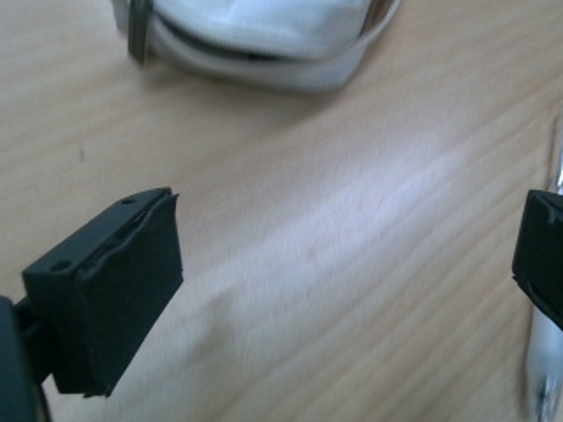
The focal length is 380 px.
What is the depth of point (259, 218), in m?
0.145
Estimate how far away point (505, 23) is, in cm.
20.8
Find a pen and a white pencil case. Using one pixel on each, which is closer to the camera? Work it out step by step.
Pen: pixel (544, 357), depth: about 13.0 cm
White pencil case: pixel (278, 44), depth: about 15.1 cm
Compare the depths: 13.0 < 15.1
Closer to the camera: pen
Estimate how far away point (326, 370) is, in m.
0.124
